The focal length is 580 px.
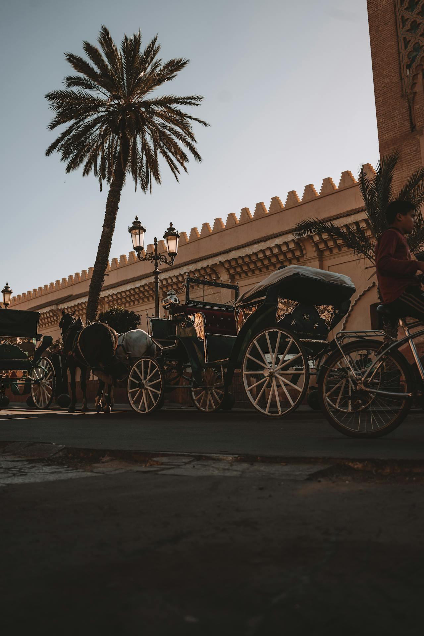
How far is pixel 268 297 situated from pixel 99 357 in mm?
4538

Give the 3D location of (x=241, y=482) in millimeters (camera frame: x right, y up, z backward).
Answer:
(131, -718, -2551)

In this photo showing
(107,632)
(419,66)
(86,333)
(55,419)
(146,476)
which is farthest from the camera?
(419,66)

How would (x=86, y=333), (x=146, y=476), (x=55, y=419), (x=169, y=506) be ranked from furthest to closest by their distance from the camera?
1. (x=86, y=333)
2. (x=55, y=419)
3. (x=146, y=476)
4. (x=169, y=506)

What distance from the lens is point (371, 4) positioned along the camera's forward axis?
848 inches

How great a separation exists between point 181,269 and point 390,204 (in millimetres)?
24205

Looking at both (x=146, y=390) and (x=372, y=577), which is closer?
(x=372, y=577)

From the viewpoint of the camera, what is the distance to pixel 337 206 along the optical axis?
21.6 metres

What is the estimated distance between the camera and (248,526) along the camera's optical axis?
1.79 metres

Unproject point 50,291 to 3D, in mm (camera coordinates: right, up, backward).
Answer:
(-10908, 1805, -39531)

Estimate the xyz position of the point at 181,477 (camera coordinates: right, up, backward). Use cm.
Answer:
(-14, -75, -274)

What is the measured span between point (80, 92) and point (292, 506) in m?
20.3

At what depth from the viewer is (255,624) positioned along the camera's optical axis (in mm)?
1097

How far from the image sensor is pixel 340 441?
4105mm

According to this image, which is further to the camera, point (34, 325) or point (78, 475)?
point (34, 325)

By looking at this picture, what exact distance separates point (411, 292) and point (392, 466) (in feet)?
5.26

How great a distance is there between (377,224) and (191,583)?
1407 cm

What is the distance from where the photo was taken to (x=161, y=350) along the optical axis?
9.11 meters

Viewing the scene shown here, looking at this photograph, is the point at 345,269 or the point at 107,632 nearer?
the point at 107,632

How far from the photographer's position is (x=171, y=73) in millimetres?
20469

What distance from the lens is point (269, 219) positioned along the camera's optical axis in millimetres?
24469

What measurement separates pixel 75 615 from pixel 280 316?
9641mm

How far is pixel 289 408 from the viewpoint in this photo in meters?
5.88
